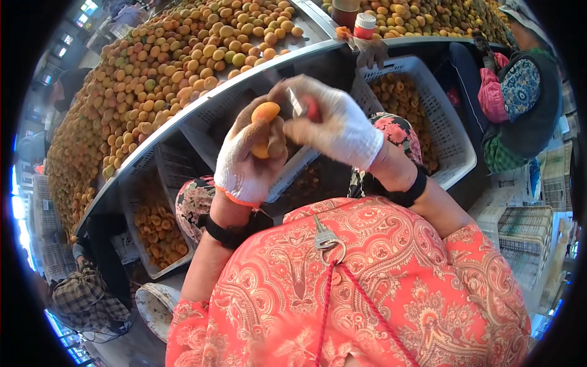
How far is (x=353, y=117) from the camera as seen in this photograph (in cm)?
18.9

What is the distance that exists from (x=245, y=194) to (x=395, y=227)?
0.184 m

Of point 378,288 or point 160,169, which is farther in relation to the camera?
point 160,169

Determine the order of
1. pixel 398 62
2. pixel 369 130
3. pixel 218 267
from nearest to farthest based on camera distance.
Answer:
1. pixel 369 130
2. pixel 218 267
3. pixel 398 62

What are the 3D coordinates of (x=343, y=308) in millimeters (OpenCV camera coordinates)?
(38, 111, 131)

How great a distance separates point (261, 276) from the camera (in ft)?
0.566

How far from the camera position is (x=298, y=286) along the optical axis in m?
0.159

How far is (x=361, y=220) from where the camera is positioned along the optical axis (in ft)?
0.653

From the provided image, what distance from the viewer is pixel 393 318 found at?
0.373ft

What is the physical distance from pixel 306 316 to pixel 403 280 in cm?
9.5

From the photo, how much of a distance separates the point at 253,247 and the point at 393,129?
1.060 ft

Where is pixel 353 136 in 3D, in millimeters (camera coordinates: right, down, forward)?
(57, -47, 189)

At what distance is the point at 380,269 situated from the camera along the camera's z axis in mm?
150

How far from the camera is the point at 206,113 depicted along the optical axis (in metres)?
0.777

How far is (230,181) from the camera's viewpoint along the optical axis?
0.223 metres

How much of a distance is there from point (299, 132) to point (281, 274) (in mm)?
151

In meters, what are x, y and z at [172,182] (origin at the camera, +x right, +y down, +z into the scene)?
(-0.524, 0.008, 0.644)

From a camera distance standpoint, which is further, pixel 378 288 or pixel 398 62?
pixel 398 62

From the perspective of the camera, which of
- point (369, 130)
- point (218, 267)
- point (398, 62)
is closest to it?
point (369, 130)

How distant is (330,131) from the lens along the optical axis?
18.9 cm

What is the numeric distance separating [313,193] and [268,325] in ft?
2.137

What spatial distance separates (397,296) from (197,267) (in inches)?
10.31
